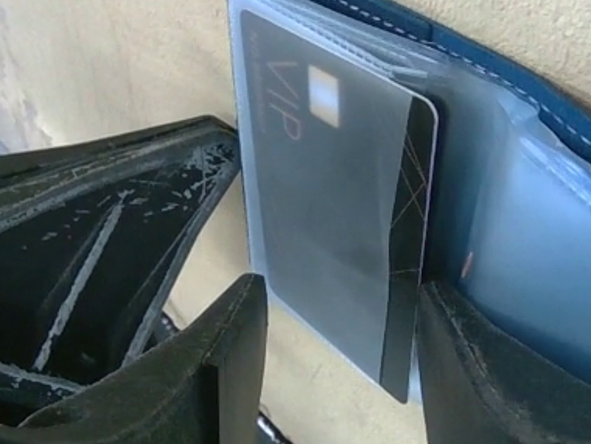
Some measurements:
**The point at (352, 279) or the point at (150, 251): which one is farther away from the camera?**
The point at (150, 251)

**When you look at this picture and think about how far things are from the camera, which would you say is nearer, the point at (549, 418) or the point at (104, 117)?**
The point at (549, 418)

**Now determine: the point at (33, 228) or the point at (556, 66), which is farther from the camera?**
The point at (33, 228)

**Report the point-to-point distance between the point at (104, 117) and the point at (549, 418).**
About 259 mm

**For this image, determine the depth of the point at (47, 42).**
About 314 mm

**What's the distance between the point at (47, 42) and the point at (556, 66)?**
About 268 mm

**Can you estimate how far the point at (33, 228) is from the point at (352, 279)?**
About 80 mm

